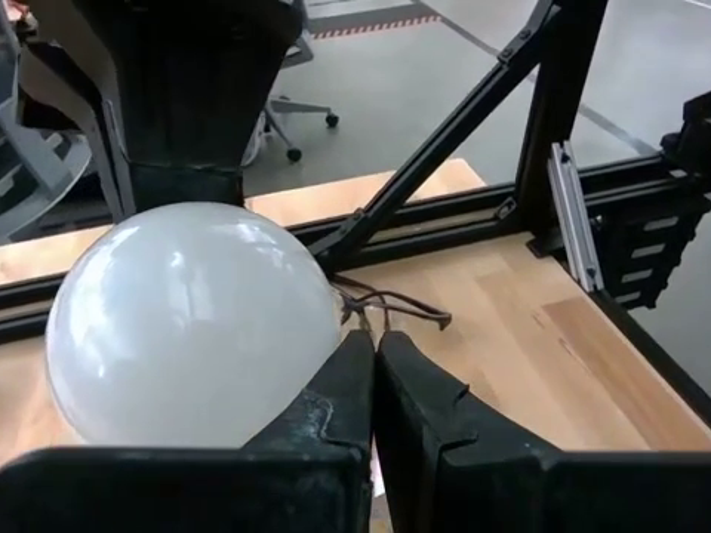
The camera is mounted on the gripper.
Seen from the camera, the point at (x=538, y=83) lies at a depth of 43.6 cm.
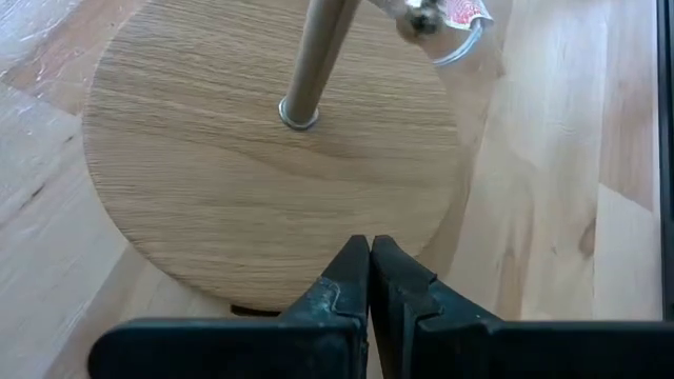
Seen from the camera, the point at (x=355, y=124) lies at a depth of 15.1 cm.
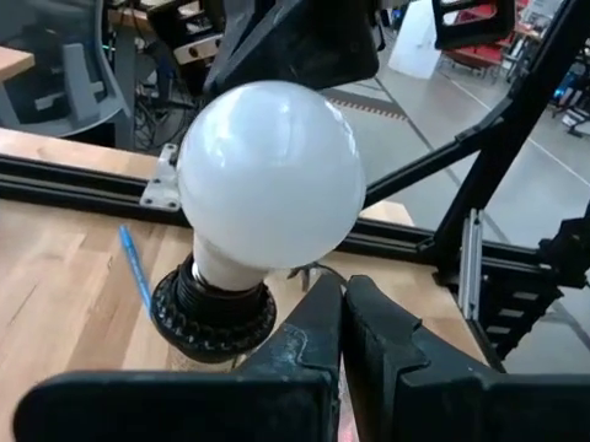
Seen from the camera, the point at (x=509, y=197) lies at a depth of 306.3 cm.
